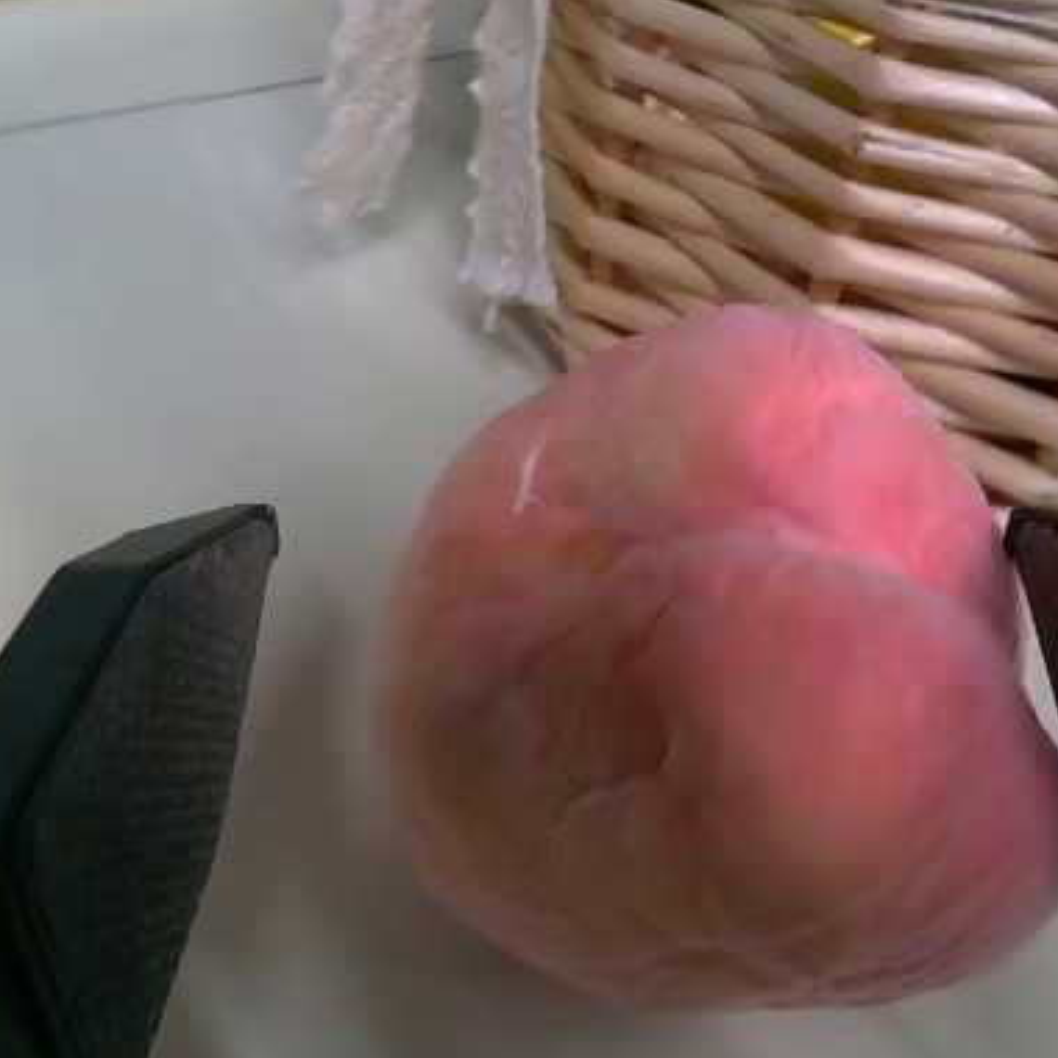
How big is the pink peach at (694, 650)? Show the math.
Actual span ≈ 5.5 cm
Opposite edges: (611, 349), (794, 1006)
Apparent span = √((794 - 611)² + (1006 - 349)²) = 682 px
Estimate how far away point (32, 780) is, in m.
0.062
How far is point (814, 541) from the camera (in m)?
0.080
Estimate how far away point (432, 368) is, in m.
0.187
